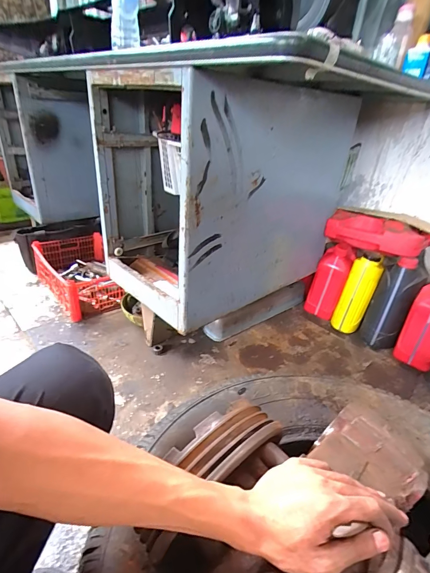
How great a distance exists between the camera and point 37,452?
0.250 m

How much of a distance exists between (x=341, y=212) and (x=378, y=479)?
2.829 ft

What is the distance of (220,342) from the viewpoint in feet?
3.434

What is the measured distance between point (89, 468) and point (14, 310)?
103.0cm

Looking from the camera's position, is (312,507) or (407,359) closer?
(312,507)

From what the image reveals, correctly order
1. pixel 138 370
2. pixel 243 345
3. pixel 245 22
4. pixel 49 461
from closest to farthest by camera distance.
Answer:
pixel 49 461 < pixel 245 22 < pixel 138 370 < pixel 243 345

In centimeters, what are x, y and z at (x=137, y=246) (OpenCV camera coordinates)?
(-25.2, -13.1, 105.6)

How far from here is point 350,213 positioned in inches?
42.14

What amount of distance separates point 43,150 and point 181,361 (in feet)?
3.449

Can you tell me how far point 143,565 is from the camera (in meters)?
0.408

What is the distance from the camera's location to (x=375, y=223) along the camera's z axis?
100.9 centimetres

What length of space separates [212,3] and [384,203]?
78.8 centimetres

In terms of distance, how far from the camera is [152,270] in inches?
40.35

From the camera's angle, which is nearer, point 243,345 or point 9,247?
point 243,345

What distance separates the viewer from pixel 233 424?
0.394m

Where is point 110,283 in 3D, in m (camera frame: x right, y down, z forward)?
(-0.368, -0.010, 1.144)

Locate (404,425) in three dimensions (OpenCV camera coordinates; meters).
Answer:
(0.360, 0.264, 0.616)

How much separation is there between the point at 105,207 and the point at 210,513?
82.9cm

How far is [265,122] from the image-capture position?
2.372ft

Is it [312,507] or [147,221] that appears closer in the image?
[312,507]

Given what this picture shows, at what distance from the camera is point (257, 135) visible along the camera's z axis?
2.360 ft

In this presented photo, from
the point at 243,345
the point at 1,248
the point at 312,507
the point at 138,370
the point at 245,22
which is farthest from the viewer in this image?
the point at 1,248

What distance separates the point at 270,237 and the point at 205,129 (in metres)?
0.361
